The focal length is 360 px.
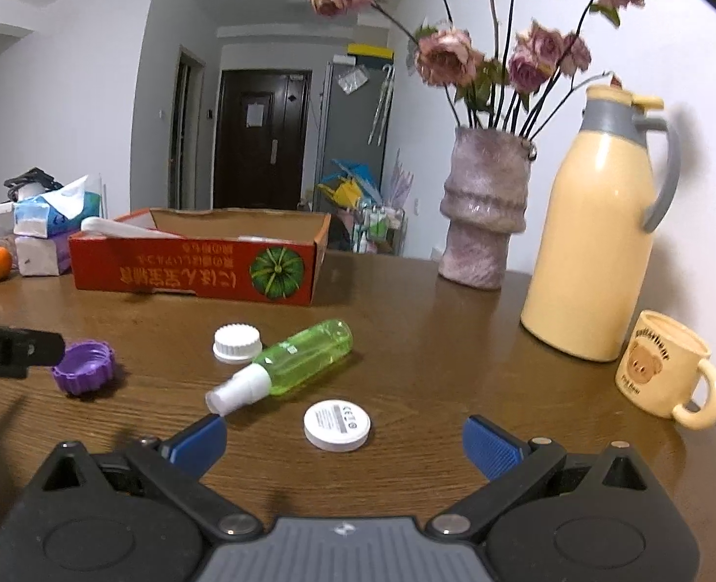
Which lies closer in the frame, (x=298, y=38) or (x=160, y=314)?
(x=160, y=314)

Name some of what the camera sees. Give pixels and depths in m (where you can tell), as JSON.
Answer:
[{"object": "mottled pink ceramic vase", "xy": [484, 209], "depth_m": 0.491}, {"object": "white ribbed cap", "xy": [237, 343], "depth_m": 0.275}, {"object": "grey handle", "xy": [672, 171]}, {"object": "white nozzle", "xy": [242, 388], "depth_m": 0.212}, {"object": "printed label", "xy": [337, 423], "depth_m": 0.210}]

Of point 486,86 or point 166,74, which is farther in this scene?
point 166,74

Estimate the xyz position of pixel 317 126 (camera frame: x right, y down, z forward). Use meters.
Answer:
(-0.506, -2.147, 4.380)

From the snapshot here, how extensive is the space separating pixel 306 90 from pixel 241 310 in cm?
466.5

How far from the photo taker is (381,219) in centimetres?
198.8

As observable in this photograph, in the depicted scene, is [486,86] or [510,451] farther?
[486,86]

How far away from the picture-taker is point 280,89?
13.553 feet

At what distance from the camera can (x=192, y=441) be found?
0.09 m

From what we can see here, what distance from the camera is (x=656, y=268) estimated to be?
1.392 feet

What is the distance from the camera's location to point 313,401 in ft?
0.80

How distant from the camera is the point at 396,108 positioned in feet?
8.36

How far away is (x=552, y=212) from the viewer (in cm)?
37.1

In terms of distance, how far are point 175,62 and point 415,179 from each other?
2685 millimetres

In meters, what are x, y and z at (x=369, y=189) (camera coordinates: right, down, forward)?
(0.079, -0.695, 2.434)

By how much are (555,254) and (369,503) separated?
0.33 metres

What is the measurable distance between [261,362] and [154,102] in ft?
10.76

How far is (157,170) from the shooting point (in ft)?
9.27
